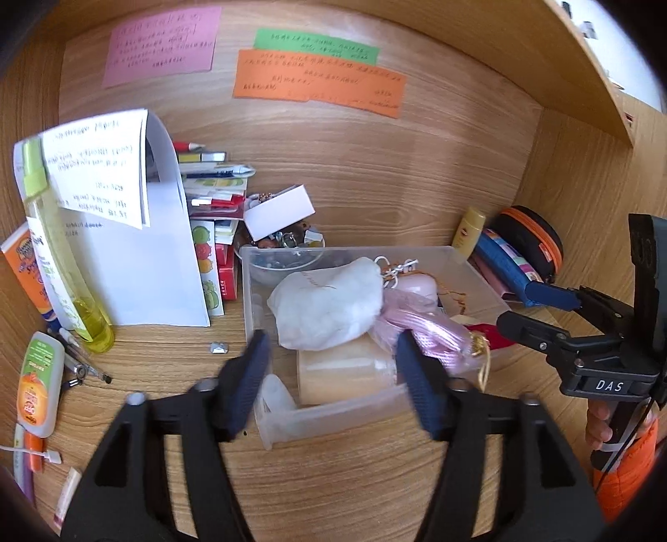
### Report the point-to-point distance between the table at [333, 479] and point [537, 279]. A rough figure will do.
40cm.

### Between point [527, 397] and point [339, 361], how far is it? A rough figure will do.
12cm.

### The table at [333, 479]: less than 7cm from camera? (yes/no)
No.

